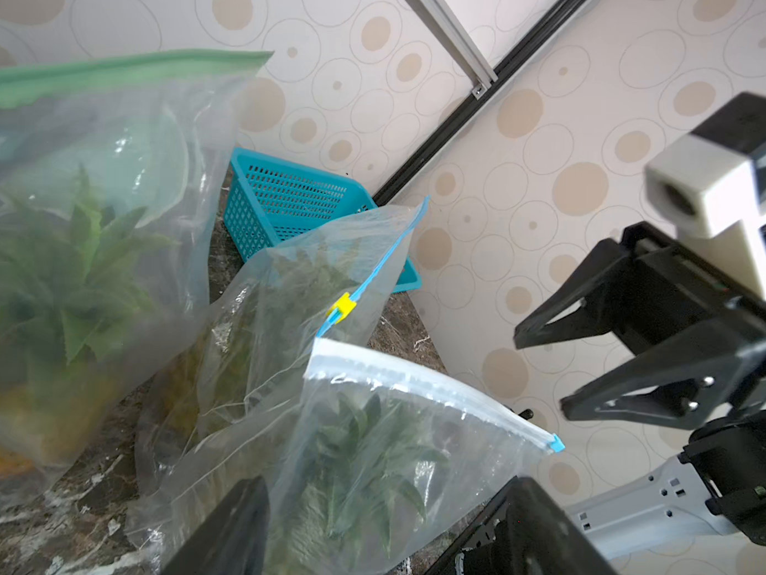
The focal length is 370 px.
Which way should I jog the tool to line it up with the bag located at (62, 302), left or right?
left
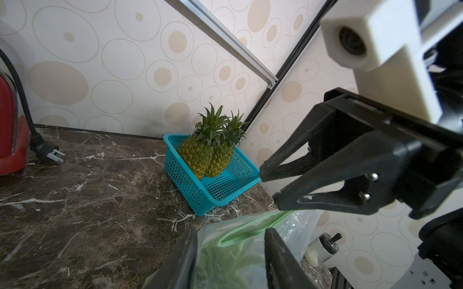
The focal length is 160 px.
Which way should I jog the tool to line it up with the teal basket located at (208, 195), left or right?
left
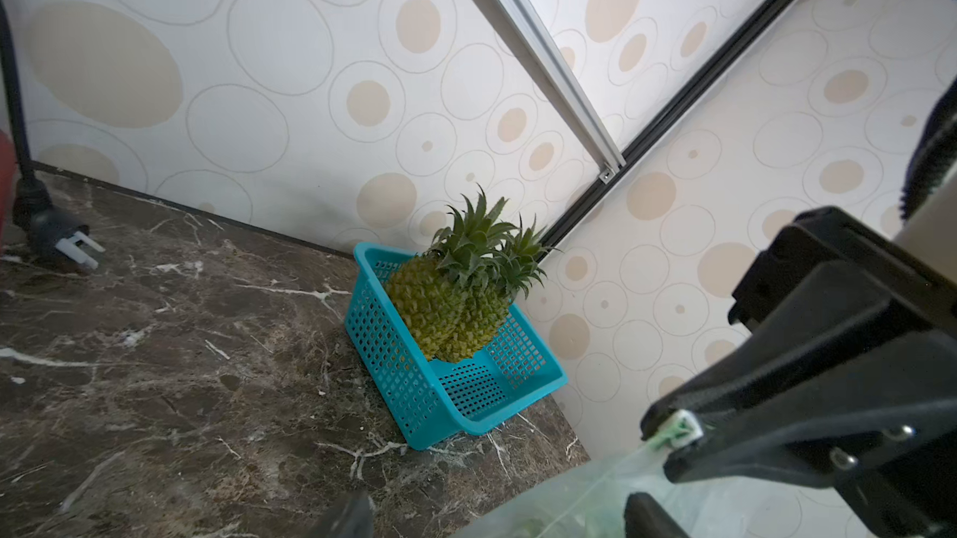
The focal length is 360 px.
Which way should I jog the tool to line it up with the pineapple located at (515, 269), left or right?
right
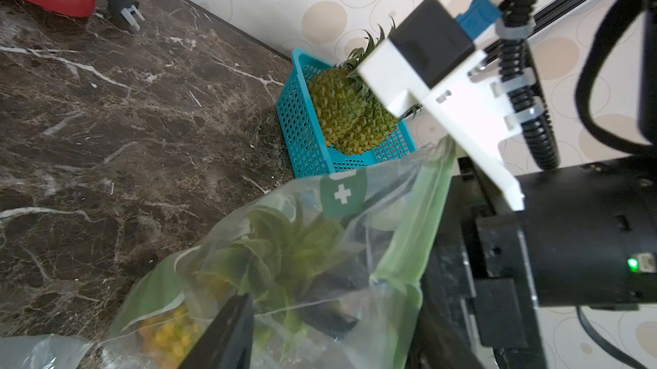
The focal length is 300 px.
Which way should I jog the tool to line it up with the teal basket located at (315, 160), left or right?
left
